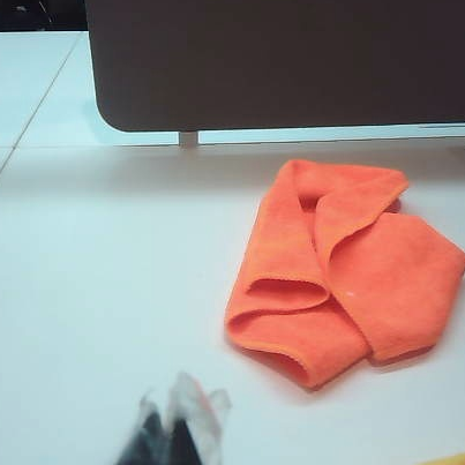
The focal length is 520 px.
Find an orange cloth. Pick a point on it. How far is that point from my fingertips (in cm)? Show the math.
Where the fingertips would meet: at (163, 436), depth: about 9.5 cm
Orange cloth: at (345, 282), depth: about 36.5 cm
Forward = object depth - fingertip depth = 36.5 - 9.5 = 27.0 cm
Right of the fingertips: about 10.0 cm
Down from the fingertips: about 0.1 cm
Total distance = sqrt(forward^2 + right^2 + down^2) = sqrt(27.0^2 + 10.0^2 + 0.1^2) = 28.8 cm
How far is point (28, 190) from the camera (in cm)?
51.4
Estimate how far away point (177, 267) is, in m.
0.40
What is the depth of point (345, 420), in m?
0.28
